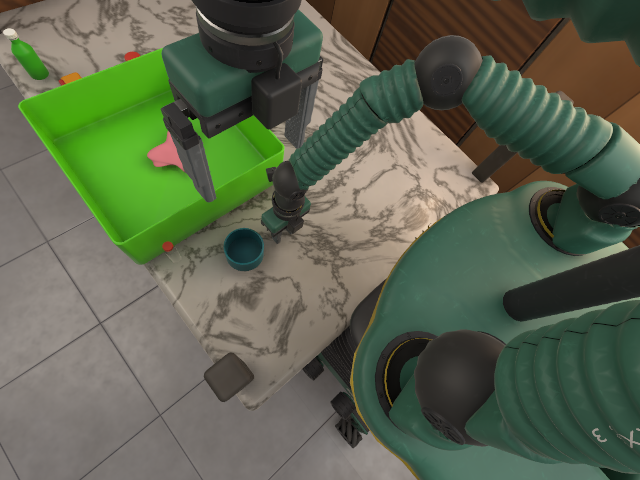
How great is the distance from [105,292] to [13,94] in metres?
1.328

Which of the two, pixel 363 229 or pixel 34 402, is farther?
pixel 34 402

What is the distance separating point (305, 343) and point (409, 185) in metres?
0.566

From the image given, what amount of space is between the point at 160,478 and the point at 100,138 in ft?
4.343

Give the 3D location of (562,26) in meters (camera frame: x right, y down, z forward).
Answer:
(0.741, -0.653, 1.020)

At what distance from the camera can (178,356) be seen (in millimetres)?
1531

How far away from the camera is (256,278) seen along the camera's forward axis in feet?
2.755

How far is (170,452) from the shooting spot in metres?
1.392

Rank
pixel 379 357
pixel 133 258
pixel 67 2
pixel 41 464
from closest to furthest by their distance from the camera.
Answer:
pixel 379 357
pixel 133 258
pixel 67 2
pixel 41 464

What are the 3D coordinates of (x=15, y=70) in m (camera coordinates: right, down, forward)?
(-0.866, -0.482, 0.949)

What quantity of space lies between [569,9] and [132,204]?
3.079 feet

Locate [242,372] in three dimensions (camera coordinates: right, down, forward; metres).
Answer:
(-0.107, 0.182, 0.459)

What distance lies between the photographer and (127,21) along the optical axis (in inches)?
42.72

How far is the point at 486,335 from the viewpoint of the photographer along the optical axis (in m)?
0.342

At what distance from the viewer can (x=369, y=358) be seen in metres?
0.445

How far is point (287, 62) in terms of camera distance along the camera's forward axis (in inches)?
9.69

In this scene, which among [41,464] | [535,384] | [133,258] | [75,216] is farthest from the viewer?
[75,216]

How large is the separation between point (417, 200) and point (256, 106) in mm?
834

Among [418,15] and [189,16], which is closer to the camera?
[189,16]

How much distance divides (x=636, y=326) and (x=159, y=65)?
3.591 ft

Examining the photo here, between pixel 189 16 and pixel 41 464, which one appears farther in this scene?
pixel 41 464

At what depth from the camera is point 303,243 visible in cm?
89.6

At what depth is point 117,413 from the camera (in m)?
1.412
